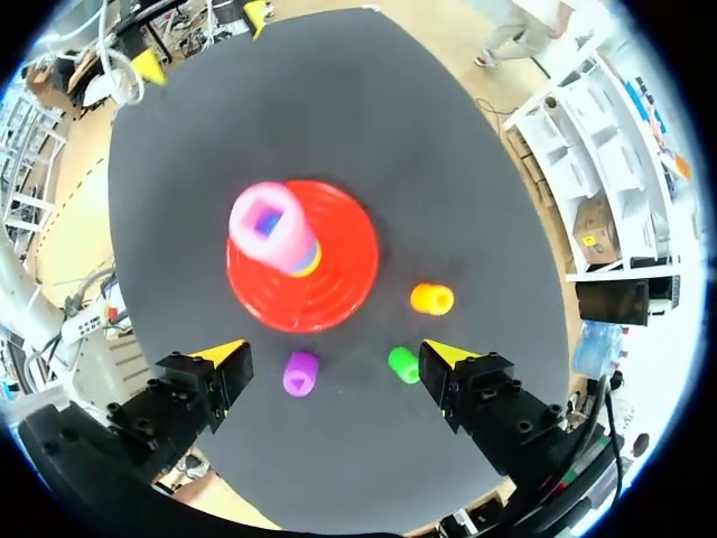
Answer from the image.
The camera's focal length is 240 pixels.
| spatial distance the spot at 444,298 to the spot at 213,203 (inches) | 11.6 |
| which farther the spot at 233,365 vs the spot at 219,251 | spot at 219,251 |
| the spot at 233,365 ↔ the spot at 402,94 distance (inches) | 14.9 |
| the spot at 410,86 camera depth (inches) | 11.2 |
